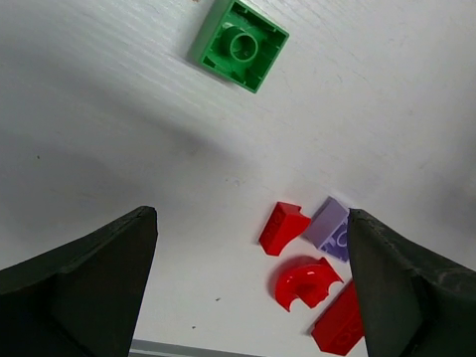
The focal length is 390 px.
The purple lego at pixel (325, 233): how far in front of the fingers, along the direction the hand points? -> 0.050 metres
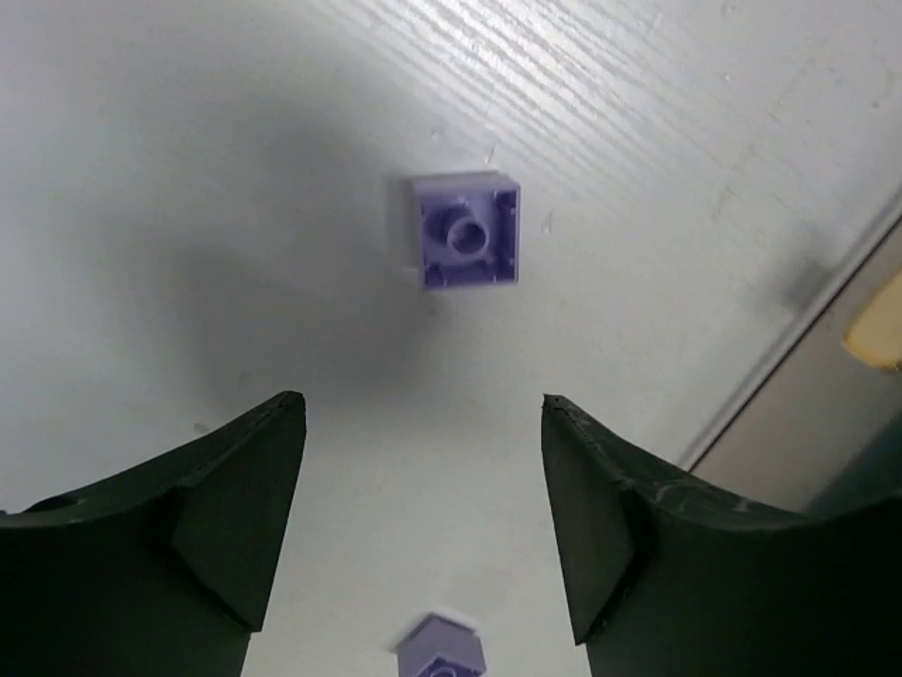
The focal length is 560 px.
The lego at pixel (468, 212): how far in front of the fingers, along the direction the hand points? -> 0.056 metres
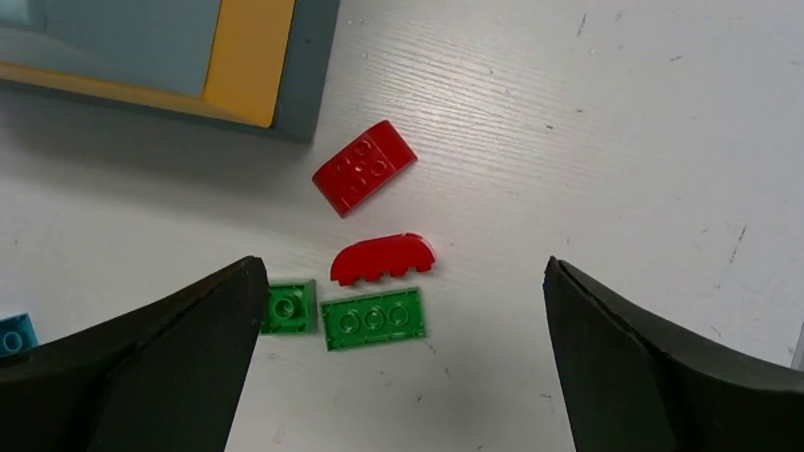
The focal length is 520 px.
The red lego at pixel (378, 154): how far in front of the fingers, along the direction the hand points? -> 0.153 metres
